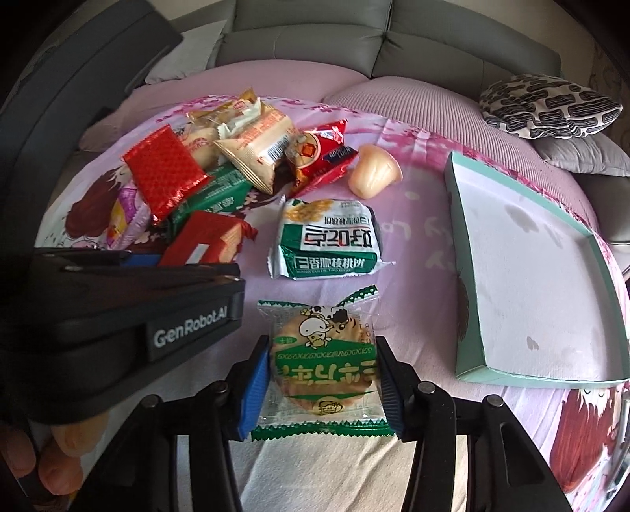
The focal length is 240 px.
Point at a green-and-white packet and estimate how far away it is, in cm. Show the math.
Pixel: (329, 244)
Edges: (278, 239), (378, 239)
Size in pixels = 378 - 278 = 100 px
Physical size ≈ 6.1 cm
Distance = focal length × physical size / size in pixels = 240 × 6.1 / 100 = 14.6 cm
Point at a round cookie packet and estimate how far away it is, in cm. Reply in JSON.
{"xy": [321, 355], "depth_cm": 9.9}
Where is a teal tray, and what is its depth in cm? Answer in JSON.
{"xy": [463, 299], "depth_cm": 13.9}
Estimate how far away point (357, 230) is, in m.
0.146
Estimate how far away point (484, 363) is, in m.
0.097
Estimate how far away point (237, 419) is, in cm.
6.5
